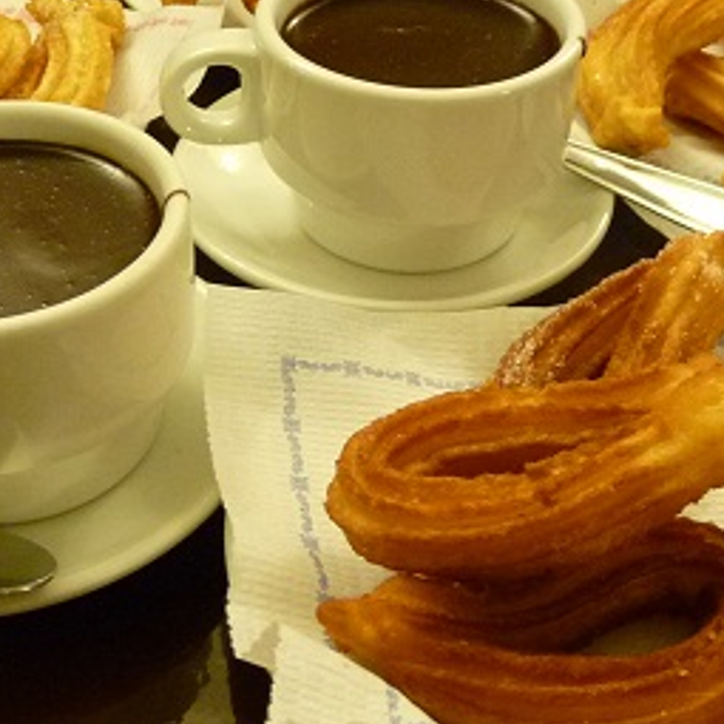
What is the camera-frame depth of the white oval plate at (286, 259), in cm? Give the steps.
Opposite edges: (180, 174), (615, 210)
Actual span parallel to the image plane ≈ 14.3 cm
Span in pixels = √((615 − 180)² + (210 − 174)²) = 436 px
Focal length ≈ 1330 px
Distance from the camera = focal length × actual span / span in pixels = 1330 × 14.3 / 436 = 43.6 cm
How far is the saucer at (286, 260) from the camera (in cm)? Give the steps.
Opposite edges: (191, 210), (601, 244)
Actual span parallel to the image plane ≈ 13.5 cm
Span in pixels = √((601 − 191)² + (244 − 210)²) = 411 px
Distance from the camera = focal length × actual span / span in pixels = 1330 × 13.5 / 411 = 43.7 cm
